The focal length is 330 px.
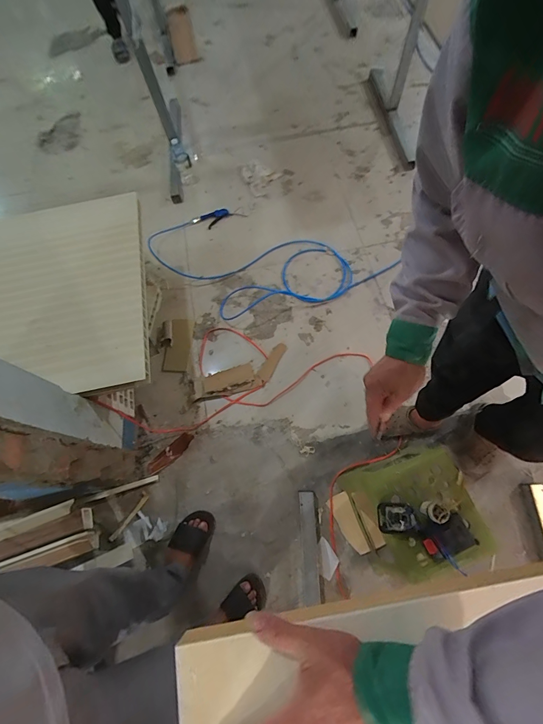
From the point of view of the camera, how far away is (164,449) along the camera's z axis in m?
1.215

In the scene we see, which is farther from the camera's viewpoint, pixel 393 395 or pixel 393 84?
pixel 393 84

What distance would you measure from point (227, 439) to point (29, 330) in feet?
2.396

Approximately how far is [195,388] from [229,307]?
1.300 ft

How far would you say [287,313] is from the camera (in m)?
1.426

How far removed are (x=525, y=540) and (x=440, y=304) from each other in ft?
3.439

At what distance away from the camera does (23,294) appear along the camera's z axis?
3.613 feet

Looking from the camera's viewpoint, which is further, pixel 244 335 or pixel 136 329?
pixel 244 335

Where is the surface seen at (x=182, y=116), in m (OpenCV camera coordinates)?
(-0.555, -1.530, 2.055)

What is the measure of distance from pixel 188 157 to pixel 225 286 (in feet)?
2.584

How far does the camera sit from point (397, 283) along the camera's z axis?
0.490 m

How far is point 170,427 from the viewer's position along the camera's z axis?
124.3 centimetres

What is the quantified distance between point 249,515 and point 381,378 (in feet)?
2.780

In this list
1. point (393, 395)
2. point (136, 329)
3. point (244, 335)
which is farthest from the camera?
point (244, 335)

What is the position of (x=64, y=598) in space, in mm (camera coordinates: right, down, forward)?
(-291, 333, 464)

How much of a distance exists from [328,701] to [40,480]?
2.522 feet

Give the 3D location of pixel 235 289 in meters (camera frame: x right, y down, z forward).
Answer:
(-0.162, -0.326, 1.472)

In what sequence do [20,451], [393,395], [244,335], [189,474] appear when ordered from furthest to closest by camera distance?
[244,335] > [189,474] > [20,451] > [393,395]

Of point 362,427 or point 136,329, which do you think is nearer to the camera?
point 136,329

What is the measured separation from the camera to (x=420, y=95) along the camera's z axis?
1.983 metres

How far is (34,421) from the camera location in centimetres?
75.1

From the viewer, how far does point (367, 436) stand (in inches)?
47.37

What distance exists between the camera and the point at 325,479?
115.6 cm
